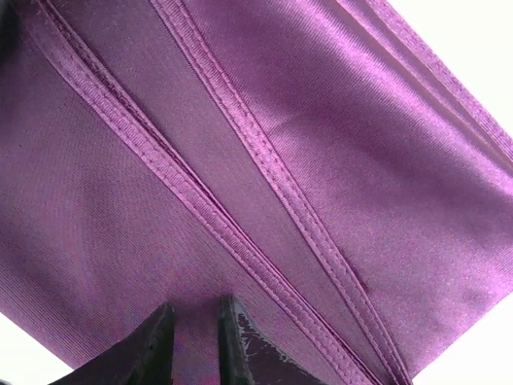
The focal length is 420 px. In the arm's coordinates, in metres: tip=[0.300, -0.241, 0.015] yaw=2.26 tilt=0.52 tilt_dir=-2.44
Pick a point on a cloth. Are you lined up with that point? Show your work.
Cloth: pixel (239, 148)
Spot straight below the gripper: (202, 306)
Gap right in the picture: about 0.012 m
Gap up in the picture: about 0.056 m
Picture right, in the arm's axes = (cos(yaw), sin(yaw)) = (cos(2.26), sin(2.26)) = (-0.636, 0.772)
Picture up, in the arm's axes = (-sin(yaw), cos(yaw)) = (-0.772, -0.636)
Move = gap right * picture right + gap up * picture up = 0.012 * (-0.636, 0.772) + 0.056 * (-0.772, -0.636) = (-0.051, -0.026) m
New position = tip + move = (0.300, -0.241) + (-0.051, -0.026) = (0.249, -0.267) m
Length of the move = sqrt((-0.051)^2 + (-0.026)^2) = 0.057 m
Lined up (within 0.02 m)? 0.057 >= 0.02, so no
